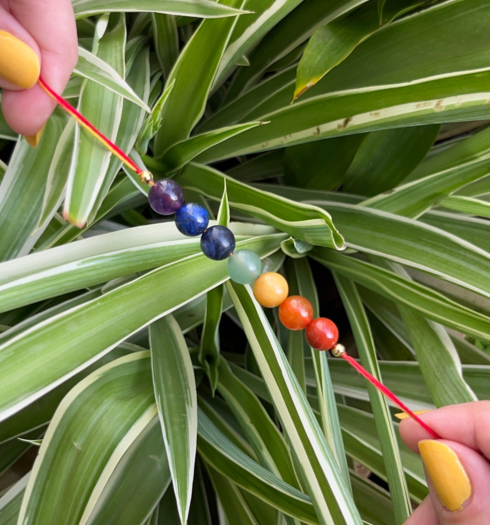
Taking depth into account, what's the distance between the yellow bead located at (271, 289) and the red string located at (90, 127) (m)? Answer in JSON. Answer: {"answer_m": 0.054}
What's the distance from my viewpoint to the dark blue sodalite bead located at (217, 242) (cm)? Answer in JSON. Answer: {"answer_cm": 12.3}
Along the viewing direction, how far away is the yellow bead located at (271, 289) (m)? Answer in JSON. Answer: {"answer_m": 0.136}
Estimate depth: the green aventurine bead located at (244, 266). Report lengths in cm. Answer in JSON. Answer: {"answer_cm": 13.1}
